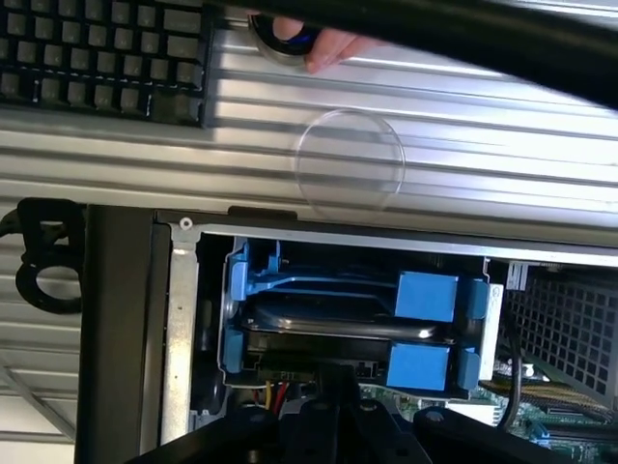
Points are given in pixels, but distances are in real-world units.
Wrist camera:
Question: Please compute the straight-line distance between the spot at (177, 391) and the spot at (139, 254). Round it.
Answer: 0.06 m

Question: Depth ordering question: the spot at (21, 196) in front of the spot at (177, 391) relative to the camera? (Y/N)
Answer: N

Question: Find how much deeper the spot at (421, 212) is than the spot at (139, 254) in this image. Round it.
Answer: 0.18 m

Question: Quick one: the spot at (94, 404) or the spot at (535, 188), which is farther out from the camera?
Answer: The spot at (535, 188)

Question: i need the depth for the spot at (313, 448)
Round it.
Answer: 0.08 m

